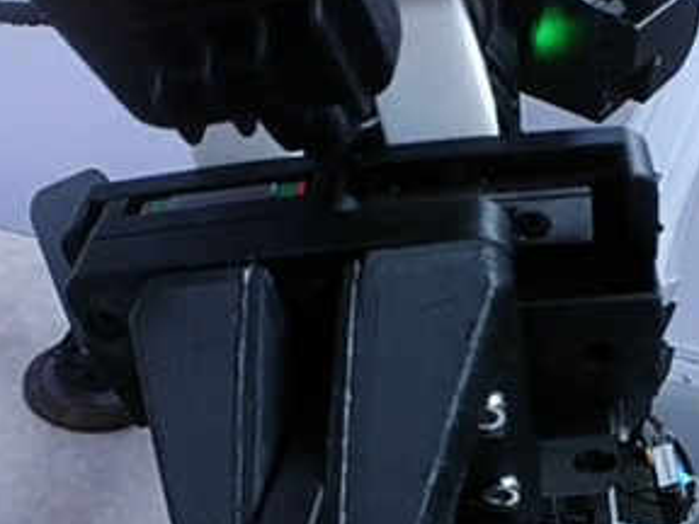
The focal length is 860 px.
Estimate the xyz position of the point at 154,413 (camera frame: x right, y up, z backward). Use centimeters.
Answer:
(-2.7, -2.0, -11.5)

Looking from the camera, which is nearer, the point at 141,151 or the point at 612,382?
the point at 612,382

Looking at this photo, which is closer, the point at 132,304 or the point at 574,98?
the point at 132,304

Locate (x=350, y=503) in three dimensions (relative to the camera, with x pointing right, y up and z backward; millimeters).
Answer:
(0, -29, -100)

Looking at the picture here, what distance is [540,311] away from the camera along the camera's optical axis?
0.132m

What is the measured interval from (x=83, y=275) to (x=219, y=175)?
0.028m

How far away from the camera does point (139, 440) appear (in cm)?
51.0

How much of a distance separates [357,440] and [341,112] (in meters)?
0.047

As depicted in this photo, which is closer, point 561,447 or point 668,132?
point 561,447

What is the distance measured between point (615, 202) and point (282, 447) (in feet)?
0.200

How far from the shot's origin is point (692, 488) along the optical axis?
54.1 centimetres

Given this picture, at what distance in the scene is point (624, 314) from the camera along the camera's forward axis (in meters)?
0.131

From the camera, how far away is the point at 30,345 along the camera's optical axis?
1.881 feet

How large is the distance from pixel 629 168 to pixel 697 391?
616mm

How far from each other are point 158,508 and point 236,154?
1.196ft

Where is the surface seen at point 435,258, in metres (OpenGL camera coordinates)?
(0.011, 0.000, -0.114)

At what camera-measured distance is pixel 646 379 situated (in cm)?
13.9

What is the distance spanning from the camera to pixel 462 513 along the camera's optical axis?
0.436 feet

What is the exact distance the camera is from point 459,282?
11.1cm

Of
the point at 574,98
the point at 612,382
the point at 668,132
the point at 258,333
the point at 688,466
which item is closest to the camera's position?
the point at 258,333

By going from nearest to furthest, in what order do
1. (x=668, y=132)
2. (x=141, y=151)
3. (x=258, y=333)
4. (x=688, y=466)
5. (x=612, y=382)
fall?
(x=258, y=333) → (x=612, y=382) → (x=668, y=132) → (x=688, y=466) → (x=141, y=151)

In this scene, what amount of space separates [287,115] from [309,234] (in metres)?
0.027

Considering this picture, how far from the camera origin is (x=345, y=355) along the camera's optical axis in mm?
110
